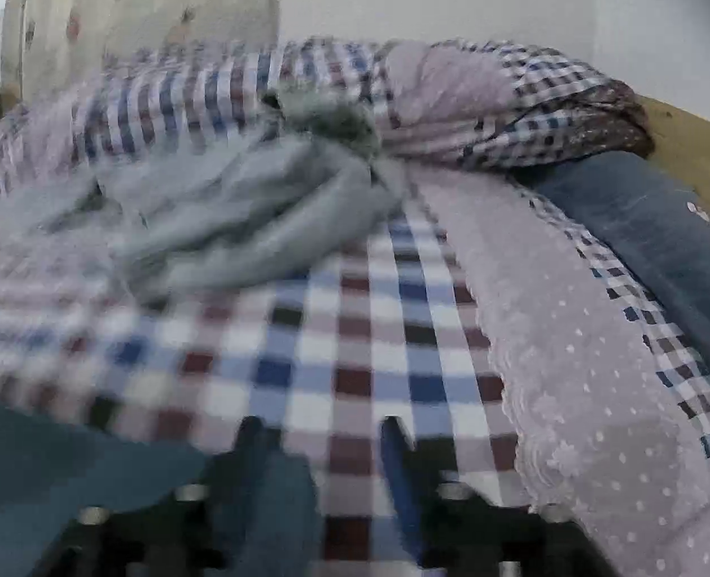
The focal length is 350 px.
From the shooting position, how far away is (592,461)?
0.552 feet

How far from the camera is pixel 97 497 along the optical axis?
95 mm

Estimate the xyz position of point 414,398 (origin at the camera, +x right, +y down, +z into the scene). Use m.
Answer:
(0.037, 0.066, 0.202)

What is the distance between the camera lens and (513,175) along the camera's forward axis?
711mm

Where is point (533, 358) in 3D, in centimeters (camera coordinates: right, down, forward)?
(13.9, 4.9, 24.0)

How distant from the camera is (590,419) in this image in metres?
0.198

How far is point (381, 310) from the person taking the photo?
0.855ft

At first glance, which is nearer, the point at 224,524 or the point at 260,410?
the point at 224,524

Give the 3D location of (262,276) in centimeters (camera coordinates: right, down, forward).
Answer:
(-7.1, -1.0, 26.0)

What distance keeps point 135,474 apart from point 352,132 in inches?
18.80

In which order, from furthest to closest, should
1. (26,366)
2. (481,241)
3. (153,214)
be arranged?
(481,241) → (153,214) → (26,366)

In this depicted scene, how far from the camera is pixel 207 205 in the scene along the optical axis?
0.303 m

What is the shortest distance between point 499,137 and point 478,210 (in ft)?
0.772

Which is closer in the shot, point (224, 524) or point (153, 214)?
point (224, 524)

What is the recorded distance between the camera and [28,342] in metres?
0.177

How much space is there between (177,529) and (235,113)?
63.7 centimetres

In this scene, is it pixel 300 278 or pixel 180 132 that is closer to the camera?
pixel 300 278

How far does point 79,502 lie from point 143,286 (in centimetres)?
17.8

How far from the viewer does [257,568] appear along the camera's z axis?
8.8 cm

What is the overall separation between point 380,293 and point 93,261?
0.904 feet

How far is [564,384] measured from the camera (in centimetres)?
22.2

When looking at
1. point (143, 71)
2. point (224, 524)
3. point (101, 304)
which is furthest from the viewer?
point (143, 71)

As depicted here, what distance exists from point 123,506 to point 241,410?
0.087 metres
